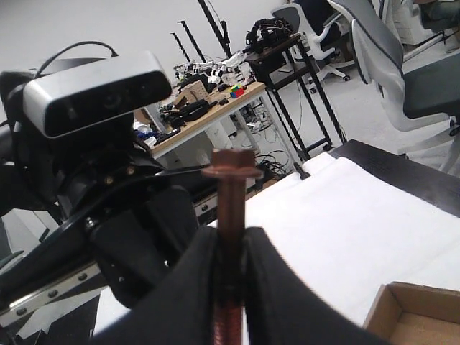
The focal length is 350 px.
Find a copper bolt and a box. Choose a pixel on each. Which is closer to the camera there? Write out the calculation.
Copper bolt: pixel (233, 165), depth ≈ 10.7 cm
Box: pixel (411, 314), depth ≈ 38.9 cm
Compare the depths: 10.7 < 38.9
Answer: copper bolt
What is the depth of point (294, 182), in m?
0.779
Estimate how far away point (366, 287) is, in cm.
45.3
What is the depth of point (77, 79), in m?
0.171
